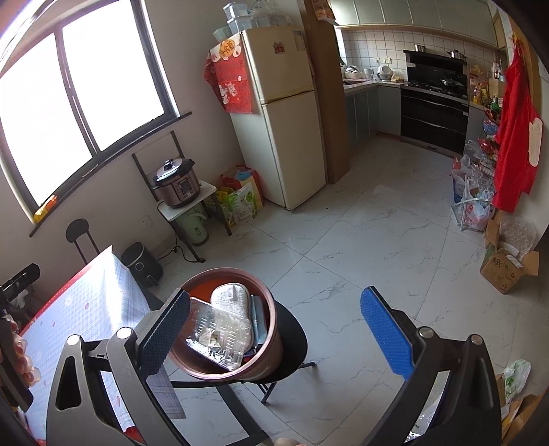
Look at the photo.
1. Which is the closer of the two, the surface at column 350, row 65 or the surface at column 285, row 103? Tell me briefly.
The surface at column 285, row 103 is closest.
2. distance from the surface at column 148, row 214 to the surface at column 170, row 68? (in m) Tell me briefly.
1.15 m
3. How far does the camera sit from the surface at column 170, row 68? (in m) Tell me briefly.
I'd estimate 1.07 m.
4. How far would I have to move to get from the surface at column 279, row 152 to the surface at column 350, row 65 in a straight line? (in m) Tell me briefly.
It comes to 2.54 m.
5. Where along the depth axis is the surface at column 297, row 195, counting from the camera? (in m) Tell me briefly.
Estimated at 1.63 m.
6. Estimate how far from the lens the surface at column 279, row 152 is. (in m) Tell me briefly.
Roughly 1.33 m from the viewpoint.
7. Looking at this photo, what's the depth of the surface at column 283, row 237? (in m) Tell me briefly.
Somewhere near 1.50 m.
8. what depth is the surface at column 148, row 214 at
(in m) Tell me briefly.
The depth is 1.46 m.
